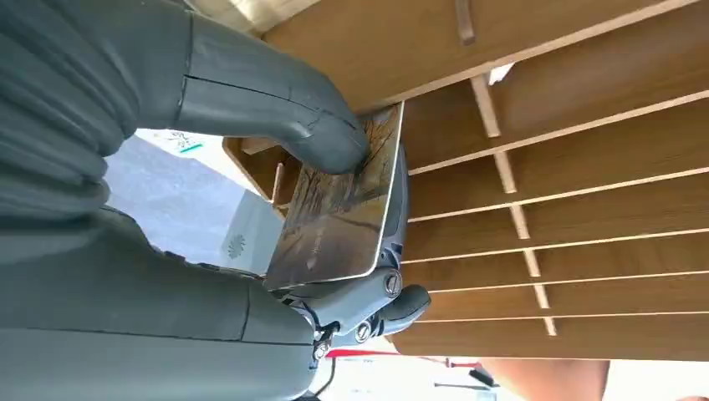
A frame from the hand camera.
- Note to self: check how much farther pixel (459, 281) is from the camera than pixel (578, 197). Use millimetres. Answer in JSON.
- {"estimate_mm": 34}
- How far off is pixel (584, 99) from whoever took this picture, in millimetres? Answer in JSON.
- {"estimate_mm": 115}
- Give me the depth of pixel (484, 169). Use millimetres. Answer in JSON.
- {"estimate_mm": 148}
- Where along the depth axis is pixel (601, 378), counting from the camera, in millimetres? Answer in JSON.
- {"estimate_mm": 569}
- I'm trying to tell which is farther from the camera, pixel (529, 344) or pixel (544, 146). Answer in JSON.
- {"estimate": "pixel (529, 344)"}
